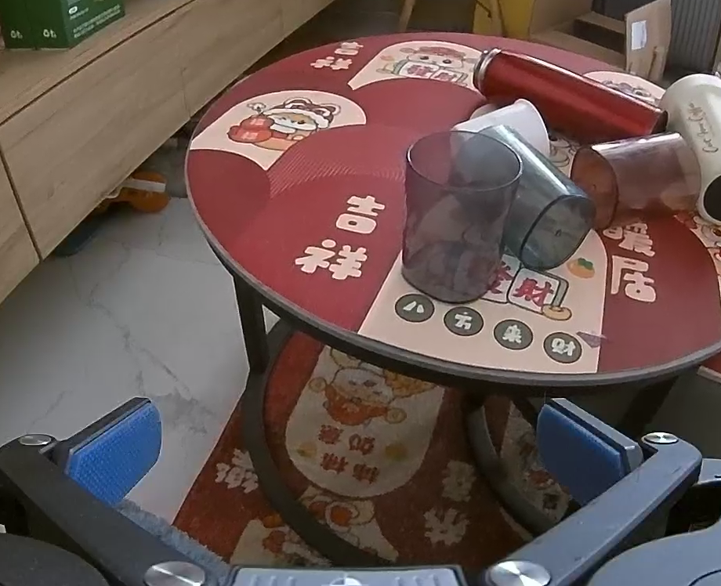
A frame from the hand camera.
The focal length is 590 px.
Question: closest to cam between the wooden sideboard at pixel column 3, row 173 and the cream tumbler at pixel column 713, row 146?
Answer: Between the wooden sideboard at pixel column 3, row 173 and the cream tumbler at pixel column 713, row 146, the lens is nearest to the cream tumbler.

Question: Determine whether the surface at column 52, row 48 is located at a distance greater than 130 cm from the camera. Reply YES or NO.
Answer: NO

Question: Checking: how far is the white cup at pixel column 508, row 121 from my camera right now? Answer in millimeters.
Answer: The depth of the white cup at pixel column 508, row 121 is 431 mm.

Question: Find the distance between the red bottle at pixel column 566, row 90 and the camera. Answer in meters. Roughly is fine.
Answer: The red bottle at pixel column 566, row 90 sits 0.50 m from the camera.

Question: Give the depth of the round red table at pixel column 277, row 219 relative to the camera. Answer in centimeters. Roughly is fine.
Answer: The camera is separated from the round red table at pixel column 277, row 219 by 43 cm.

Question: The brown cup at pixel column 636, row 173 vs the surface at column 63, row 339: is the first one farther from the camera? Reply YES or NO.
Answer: NO

